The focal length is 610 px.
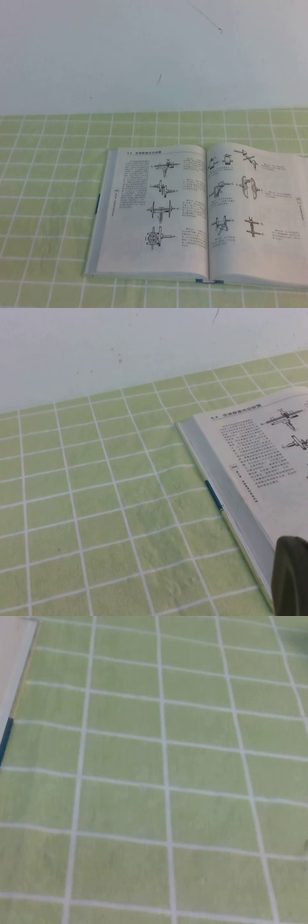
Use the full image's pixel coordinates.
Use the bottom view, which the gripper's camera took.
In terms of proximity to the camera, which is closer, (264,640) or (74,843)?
(74,843)

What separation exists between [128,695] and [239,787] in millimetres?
95

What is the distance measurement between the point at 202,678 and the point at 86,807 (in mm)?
149

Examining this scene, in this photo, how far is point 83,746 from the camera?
0.347m

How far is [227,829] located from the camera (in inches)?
12.79

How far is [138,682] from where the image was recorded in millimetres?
402

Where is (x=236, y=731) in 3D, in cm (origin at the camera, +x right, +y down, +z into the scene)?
(5.2, -2.4, 38.6)

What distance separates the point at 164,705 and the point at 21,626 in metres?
0.116

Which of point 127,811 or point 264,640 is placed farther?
point 264,640

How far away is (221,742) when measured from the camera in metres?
0.375

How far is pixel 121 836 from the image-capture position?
30.7 cm

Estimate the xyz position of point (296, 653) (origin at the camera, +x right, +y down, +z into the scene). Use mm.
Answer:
(107, -88, 466)

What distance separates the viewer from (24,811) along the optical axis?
306 millimetres

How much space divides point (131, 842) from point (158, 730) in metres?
0.089

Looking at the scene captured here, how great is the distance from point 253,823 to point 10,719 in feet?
0.488

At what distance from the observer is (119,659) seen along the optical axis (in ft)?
1.362

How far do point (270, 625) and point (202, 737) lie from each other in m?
0.162

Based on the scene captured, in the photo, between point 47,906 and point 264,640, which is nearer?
point 47,906

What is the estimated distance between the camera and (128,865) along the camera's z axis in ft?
0.969

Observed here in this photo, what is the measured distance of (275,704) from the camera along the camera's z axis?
0.414 meters

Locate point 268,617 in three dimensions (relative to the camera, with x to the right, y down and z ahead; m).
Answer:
(0.092, -0.123, 0.498)
